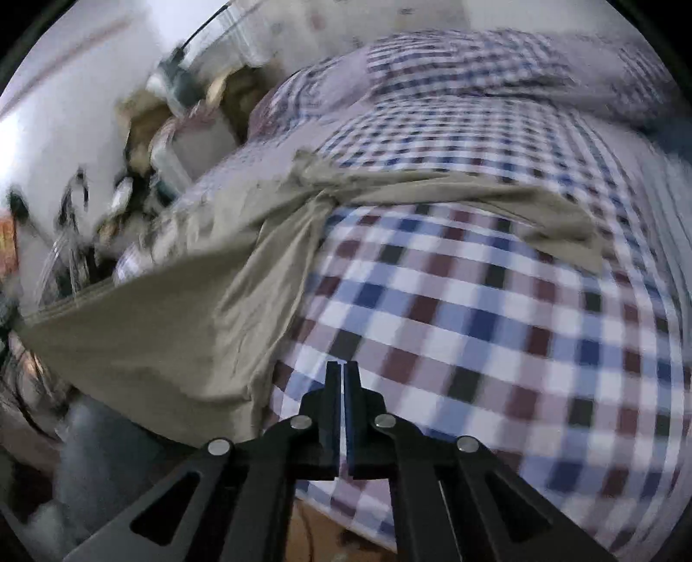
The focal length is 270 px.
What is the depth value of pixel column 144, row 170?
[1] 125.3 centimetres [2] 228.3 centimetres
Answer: 1
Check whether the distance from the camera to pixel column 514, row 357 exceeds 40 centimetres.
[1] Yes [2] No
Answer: 2
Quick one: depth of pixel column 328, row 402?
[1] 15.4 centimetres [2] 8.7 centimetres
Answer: 2
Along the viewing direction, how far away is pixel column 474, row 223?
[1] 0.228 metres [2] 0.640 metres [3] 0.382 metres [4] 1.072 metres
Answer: 1
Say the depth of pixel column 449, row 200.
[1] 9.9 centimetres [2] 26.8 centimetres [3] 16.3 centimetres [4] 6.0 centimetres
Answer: 2
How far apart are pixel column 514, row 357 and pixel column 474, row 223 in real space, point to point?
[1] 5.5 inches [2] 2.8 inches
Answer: 1
